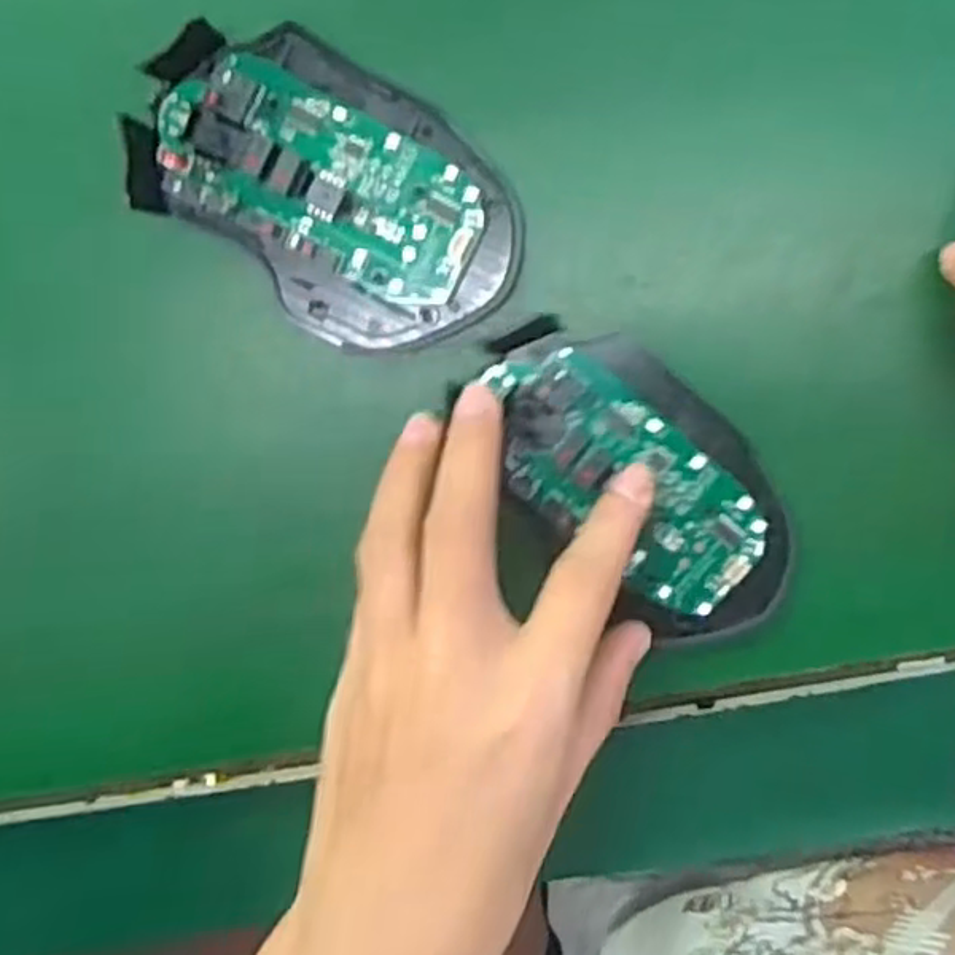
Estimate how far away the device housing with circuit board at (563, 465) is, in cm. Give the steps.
Edges: (507, 332), (764, 618)
Actual size ≈ 11.9 cm
Apparent size = sqrt((764 - 507)^2 + (618 - 332)^2) = 385 px
Focal length ≈ 990 px
Depth = focal length * actual size / apparent size = 990 * 11.9 / 385 = 30.6 cm
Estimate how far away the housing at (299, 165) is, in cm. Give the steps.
Edges: (146, 62), (497, 310)
Actual size ≈ 12.9 cm
Apparent size = sqrt((497 - 146)^2 + (310 - 62)^2) = 430 px
Depth = focal length * actual size / apparent size = 990 * 12.9 / 430 = 29.7 cm
